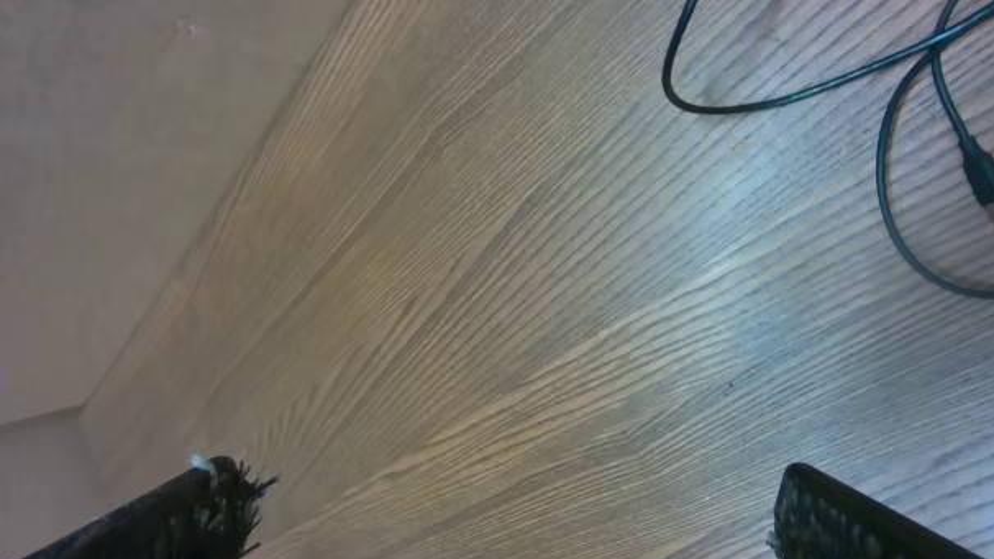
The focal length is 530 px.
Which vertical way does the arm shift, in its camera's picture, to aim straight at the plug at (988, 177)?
up
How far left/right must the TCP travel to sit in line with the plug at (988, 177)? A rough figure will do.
245 mm to the right
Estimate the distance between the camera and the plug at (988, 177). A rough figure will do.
about 277 mm
